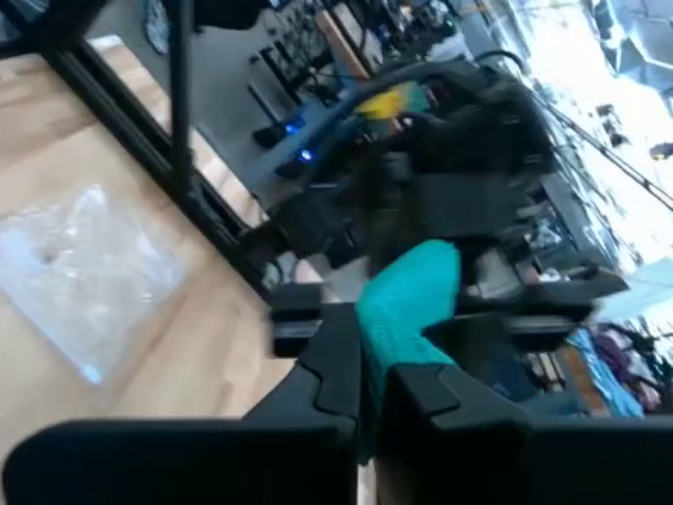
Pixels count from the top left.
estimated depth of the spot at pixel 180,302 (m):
0.52
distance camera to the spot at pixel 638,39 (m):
4.58
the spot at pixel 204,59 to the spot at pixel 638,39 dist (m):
4.29
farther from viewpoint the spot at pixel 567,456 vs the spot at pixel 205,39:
spot at pixel 205,39
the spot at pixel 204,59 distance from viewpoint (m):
2.77
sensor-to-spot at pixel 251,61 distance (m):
3.42
